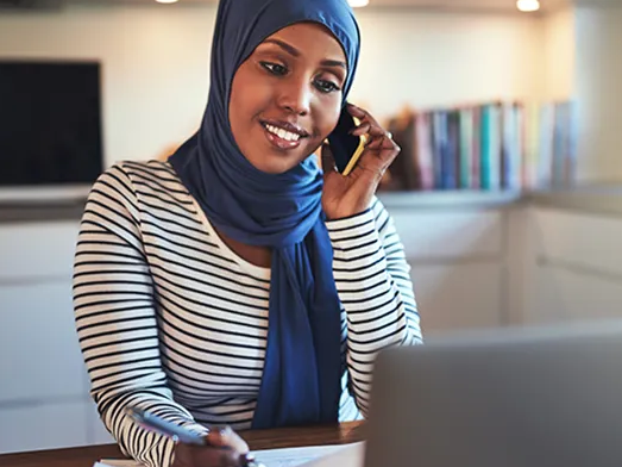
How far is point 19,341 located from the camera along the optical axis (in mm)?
2273

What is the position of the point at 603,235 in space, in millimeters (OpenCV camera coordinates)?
(850, 5, 2384)

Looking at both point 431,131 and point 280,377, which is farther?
point 431,131

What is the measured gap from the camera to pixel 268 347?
105cm

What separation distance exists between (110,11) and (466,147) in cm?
130

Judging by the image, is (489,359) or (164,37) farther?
(164,37)

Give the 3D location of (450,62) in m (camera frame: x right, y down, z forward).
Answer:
(0.52, -0.64, 3.05)

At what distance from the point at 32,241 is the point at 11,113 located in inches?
22.7

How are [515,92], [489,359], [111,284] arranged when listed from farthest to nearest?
[515,92], [111,284], [489,359]

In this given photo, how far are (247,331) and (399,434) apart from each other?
0.66 m

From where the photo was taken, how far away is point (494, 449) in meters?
0.42

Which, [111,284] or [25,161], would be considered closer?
[111,284]

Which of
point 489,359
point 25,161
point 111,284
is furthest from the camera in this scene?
point 25,161

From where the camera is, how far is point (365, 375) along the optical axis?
1.05 metres

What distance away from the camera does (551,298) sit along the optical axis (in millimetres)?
2665

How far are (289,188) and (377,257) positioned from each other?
16 cm

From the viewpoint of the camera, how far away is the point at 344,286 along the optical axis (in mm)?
1028

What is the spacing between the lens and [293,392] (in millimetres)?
1030

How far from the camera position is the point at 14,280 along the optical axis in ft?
7.43

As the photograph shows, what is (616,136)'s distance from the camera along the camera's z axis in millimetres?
3027

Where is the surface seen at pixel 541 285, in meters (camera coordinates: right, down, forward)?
(0.76, 0.17, 2.70)

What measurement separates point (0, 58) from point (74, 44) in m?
0.24

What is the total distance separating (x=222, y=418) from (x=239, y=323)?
5.1 inches
